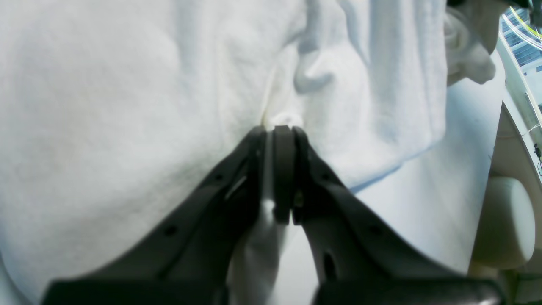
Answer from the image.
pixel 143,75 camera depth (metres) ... 0.106
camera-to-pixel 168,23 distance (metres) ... 0.114
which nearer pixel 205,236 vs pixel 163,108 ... pixel 205,236
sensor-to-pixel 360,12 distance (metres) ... 0.172
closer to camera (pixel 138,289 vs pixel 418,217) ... pixel 138,289
